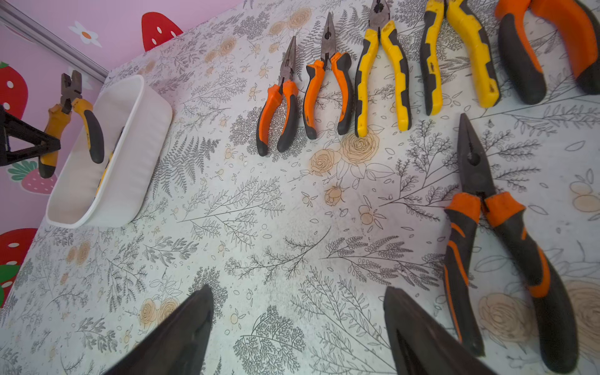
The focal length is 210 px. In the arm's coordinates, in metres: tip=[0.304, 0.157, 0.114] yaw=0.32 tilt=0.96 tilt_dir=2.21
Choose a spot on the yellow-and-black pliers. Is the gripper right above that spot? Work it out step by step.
Yellow-and-black pliers: at (463, 21)
Going straight down, the gripper lands at: (344, 296)
Error right in the image ≈ 0.137 m
Error up in the image ≈ 0.218 m
Image right, in the arm's axes = (cos(yaw), sin(yaw)) = (cos(0.32), sin(0.32)) = (0.949, 0.315)
Image up, in the arm's axes = (-sin(yaw), cos(yaw)) = (-0.315, 0.949)
Move = error right × image right + error up × image up = 0.137 × (0.949, 0.315) + 0.218 × (-0.315, 0.949) = (0.061, 0.250) m
Target = tip + move = (0.304, 0.157) + (0.061, 0.250) = (0.365, 0.407) m
Distance to move = √(0.061² + 0.250²) = 0.257 m
Lined up (within 0.02 m)? 0.257 ≥ 0.02, so no
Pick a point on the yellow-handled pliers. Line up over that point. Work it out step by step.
Yellow-handled pliers: at (382, 30)
Going straight down, the gripper lands at: (344, 296)
Error right in the image ≈ 0.069 m
Error up in the image ≈ 0.246 m
Image right, in the arm's axes = (cos(yaw), sin(yaw)) = (cos(0.32), sin(0.32)) = (0.949, 0.315)
Image up, in the arm's axes = (-sin(yaw), cos(yaw)) = (-0.315, 0.949)
Move = error right × image right + error up × image up = 0.069 × (0.949, 0.315) + 0.246 × (-0.315, 0.949) = (-0.012, 0.255) m
Target = tip + move = (0.304, 0.157) + (-0.012, 0.255) = (0.292, 0.412) m
Distance to move = √((-0.012)² + 0.255²) = 0.255 m
Lined up before the move (within 0.02 m)? 0.255 ≥ 0.02, so no
